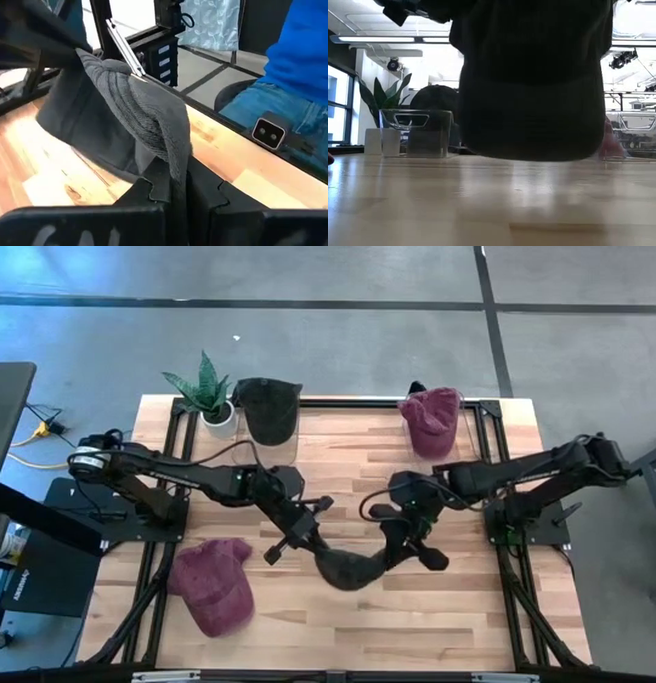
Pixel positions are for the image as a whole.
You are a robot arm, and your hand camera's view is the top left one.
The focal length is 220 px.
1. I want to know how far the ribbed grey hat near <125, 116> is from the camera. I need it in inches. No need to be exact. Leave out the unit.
4
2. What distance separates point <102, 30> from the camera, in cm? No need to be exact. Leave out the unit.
53
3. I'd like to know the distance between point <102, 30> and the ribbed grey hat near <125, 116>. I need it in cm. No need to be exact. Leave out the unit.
50
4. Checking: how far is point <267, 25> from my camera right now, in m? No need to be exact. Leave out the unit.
2.00
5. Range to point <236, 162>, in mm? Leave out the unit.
346
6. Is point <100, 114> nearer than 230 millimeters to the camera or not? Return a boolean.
true
